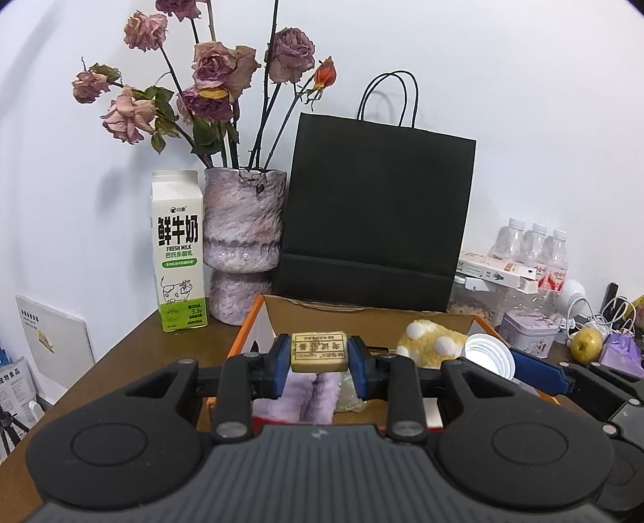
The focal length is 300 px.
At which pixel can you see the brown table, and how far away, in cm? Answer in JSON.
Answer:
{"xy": [120, 357], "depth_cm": 32.6}

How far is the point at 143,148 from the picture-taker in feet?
1.633

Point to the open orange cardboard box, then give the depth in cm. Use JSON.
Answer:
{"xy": [250, 326], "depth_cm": 33.3}

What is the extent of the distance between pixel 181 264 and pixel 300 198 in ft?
0.633

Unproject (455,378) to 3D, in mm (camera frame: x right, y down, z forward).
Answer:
(42, 35, 84)

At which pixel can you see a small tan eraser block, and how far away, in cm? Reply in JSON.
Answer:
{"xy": [318, 351], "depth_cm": 14.2}

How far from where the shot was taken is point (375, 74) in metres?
0.439

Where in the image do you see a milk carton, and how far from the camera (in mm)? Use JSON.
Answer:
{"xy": [176, 257], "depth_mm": 388}

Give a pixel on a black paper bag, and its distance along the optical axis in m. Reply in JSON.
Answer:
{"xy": [374, 217], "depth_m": 0.402}

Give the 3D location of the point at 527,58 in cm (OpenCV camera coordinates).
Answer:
(42.1, -42.7, 38.8)

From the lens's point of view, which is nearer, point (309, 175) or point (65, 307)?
point (309, 175)

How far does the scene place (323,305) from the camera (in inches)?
16.42

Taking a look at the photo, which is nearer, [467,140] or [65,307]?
[467,140]

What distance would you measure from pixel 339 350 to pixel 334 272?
28.5 cm

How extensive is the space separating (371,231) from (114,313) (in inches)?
25.05

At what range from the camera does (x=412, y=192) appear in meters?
0.386

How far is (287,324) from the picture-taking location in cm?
42.4

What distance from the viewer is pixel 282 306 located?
0.416 m

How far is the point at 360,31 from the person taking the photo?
0.413 meters

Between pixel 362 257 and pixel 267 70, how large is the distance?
0.914 ft

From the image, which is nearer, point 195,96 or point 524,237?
point 195,96

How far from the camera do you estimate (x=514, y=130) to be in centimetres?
44.2
